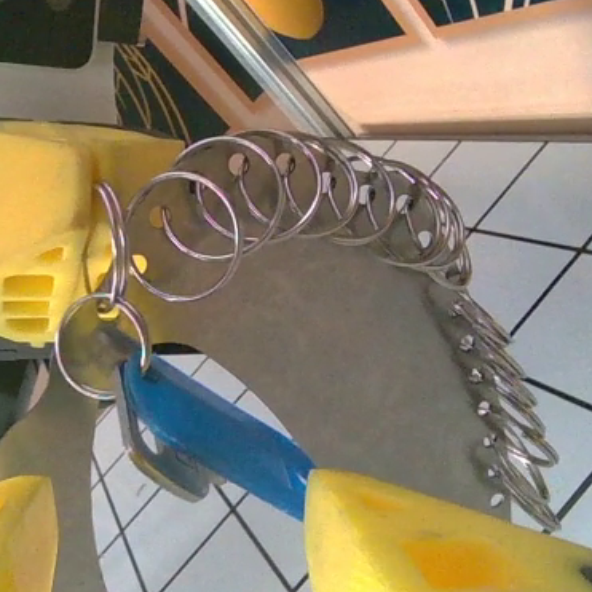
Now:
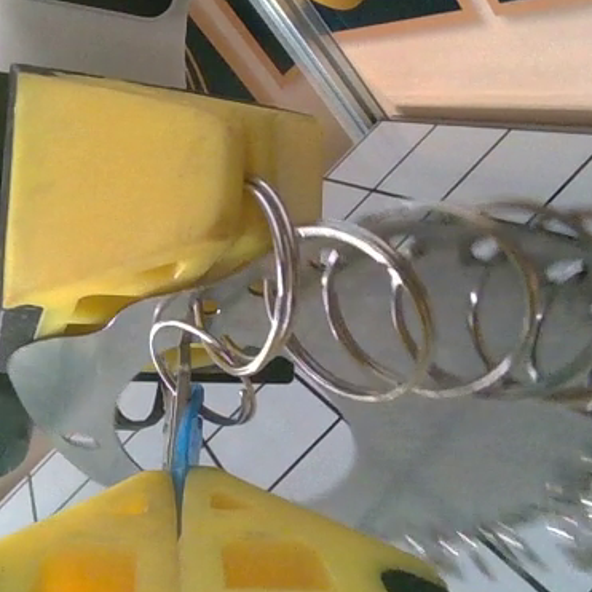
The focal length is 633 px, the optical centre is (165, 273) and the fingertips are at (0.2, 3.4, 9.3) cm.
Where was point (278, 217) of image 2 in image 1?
[113, 207]
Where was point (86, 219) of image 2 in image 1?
[3, 225]
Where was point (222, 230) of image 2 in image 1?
[80, 221]
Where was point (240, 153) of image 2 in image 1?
[89, 168]
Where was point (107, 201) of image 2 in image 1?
[16, 212]
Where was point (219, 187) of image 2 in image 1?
[75, 192]
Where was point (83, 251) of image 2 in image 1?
out of view
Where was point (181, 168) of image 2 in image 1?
[52, 182]
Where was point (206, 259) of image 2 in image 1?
[78, 243]
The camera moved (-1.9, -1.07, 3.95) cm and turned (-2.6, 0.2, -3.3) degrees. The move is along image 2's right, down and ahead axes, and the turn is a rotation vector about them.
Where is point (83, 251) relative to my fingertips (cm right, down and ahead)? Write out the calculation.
Match in image 1: out of view, so can't triangulate
Estimated depth ≈ 8.2 cm
Right of the camera = (x - centre x) * depth / focal length = (83 - 165) * 8.2 / 633 = -1.1 cm
Down from the camera = (y - centre y) * depth / focal length = (251 - 273) * 8.2 / 633 = -0.3 cm
Offset = (right, down, depth) - fingertips = (-1.1, -0.3, 8.2) - (0.2, 3.4, 9.3) = (-1.3, -3.7, -1.1) cm
Would the fingertips close on that exact spot? no
